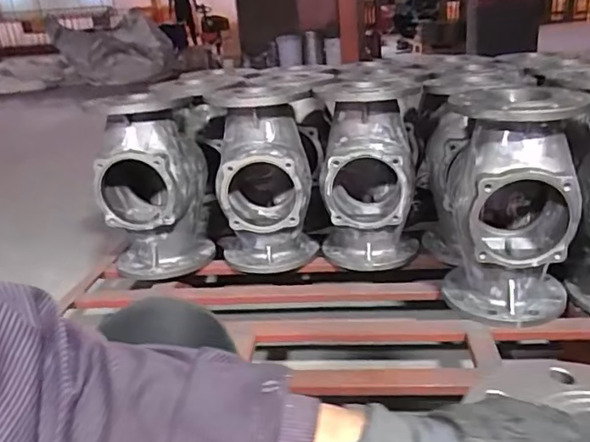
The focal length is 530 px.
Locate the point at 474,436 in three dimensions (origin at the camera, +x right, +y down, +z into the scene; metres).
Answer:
(0.092, 0.110, 0.265)

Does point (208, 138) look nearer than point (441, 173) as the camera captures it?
No

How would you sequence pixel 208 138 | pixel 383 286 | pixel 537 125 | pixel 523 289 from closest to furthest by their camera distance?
1. pixel 537 125
2. pixel 523 289
3. pixel 383 286
4. pixel 208 138

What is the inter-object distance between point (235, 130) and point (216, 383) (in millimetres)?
923

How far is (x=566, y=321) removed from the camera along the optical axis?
877 mm

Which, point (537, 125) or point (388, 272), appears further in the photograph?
point (388, 272)

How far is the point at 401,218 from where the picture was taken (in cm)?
109.0

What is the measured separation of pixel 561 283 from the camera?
3.119 ft

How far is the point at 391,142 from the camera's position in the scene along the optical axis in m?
1.086

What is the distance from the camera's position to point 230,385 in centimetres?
27.2

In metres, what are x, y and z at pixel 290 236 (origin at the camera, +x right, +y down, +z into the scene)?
(-0.008, 0.035, 1.199)

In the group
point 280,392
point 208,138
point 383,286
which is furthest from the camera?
point 208,138

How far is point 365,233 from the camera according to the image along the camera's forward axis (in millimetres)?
1134

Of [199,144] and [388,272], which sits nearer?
[388,272]

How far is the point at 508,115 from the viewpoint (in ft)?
2.528

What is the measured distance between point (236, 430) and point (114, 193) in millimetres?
1079

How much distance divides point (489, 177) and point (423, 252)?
410mm

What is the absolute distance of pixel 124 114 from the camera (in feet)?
3.622

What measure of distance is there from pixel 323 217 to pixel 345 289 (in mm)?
297

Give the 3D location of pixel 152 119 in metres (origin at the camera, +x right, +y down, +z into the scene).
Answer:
(-0.291, -0.209, 1.115)

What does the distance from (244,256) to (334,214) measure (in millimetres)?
240

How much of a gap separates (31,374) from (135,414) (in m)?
0.050

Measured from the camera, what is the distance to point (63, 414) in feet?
0.797
